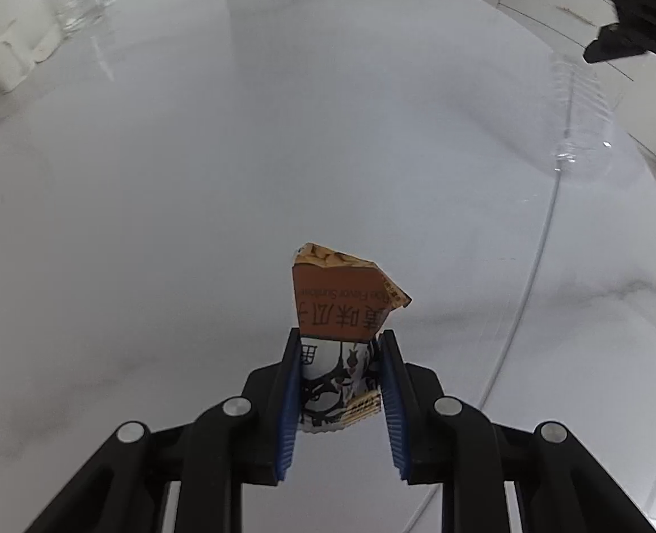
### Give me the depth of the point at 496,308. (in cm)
18.9 cm from the camera.

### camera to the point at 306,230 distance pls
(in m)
Estimated at 0.211 m.

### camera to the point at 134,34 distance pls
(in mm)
That's 333 mm.

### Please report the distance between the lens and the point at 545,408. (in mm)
Somewhere near 164 mm.

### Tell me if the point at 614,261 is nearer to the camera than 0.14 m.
No.

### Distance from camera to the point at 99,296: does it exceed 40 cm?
No.

